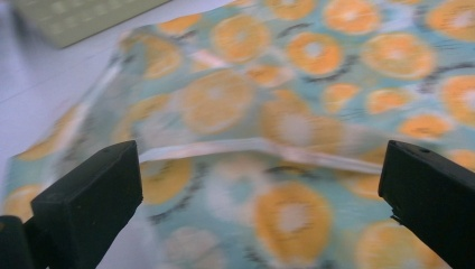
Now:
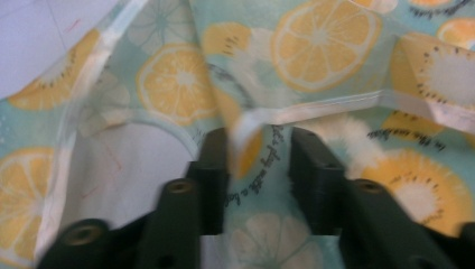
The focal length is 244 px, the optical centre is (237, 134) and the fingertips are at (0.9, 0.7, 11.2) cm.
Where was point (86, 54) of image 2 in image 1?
[68, 120]
